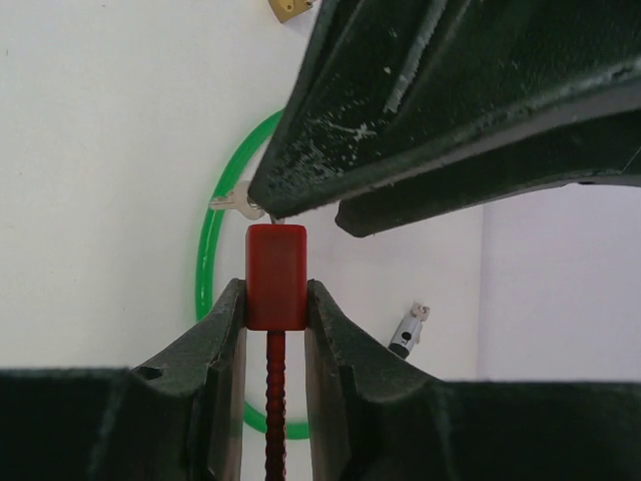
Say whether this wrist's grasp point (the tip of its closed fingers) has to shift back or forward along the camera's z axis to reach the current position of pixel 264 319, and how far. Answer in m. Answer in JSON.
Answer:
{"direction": "back", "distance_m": 0.029}

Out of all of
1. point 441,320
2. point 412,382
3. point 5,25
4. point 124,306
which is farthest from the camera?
point 441,320

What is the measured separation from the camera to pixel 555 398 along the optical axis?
35 millimetres

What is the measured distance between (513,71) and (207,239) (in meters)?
0.23

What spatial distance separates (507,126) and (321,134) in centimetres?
3.9

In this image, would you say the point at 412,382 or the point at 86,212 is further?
the point at 86,212

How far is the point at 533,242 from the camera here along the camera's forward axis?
24.75 inches

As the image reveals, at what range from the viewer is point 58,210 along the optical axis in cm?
22.1

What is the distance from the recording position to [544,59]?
0.08m

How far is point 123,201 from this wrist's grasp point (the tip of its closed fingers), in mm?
149

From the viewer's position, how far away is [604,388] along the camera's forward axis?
36 millimetres

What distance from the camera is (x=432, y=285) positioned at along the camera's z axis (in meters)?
0.54

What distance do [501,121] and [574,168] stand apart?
68 millimetres

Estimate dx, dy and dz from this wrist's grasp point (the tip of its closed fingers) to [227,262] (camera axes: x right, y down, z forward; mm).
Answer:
(-52, -1, 159)

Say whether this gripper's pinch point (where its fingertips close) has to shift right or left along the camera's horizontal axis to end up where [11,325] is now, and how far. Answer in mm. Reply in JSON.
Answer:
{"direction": "left", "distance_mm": 142}

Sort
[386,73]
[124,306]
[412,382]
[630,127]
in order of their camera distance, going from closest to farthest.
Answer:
[412,382] → [386,73] → [630,127] → [124,306]

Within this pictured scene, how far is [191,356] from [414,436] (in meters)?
0.05

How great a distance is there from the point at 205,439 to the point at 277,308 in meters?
0.06

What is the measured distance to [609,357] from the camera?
56.5cm

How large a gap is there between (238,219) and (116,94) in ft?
0.38

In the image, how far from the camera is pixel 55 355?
22.0 cm

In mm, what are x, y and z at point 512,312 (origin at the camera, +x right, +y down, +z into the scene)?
(271, 102, 638)

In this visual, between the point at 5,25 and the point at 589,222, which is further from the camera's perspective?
the point at 589,222

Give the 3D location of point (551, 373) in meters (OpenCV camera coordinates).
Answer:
(0.307, 0.178, 0.602)

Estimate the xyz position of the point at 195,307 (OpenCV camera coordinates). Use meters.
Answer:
(-0.084, 0.045, 0.283)

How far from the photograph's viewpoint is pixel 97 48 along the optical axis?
0.24 meters

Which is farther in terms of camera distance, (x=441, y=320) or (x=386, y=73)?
(x=441, y=320)
